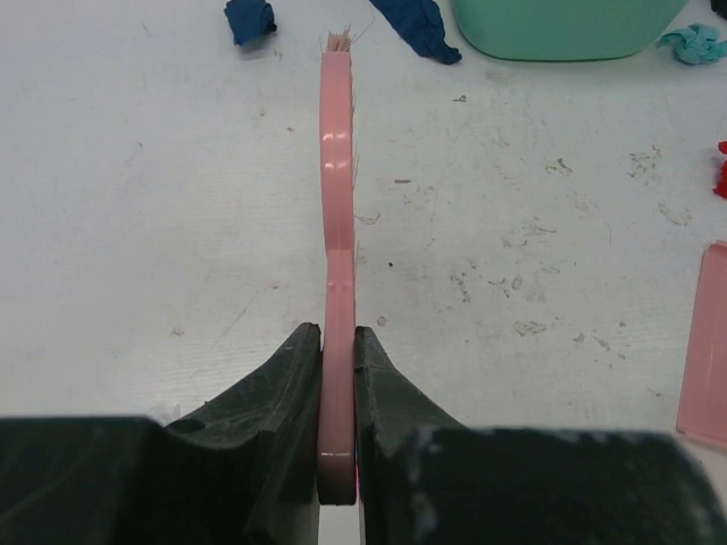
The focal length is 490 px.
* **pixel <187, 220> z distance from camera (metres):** 0.354
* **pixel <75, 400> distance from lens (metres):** 0.307
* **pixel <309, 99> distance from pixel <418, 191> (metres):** 0.118
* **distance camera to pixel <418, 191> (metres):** 0.370
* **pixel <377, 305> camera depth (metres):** 0.338
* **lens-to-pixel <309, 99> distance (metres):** 0.395
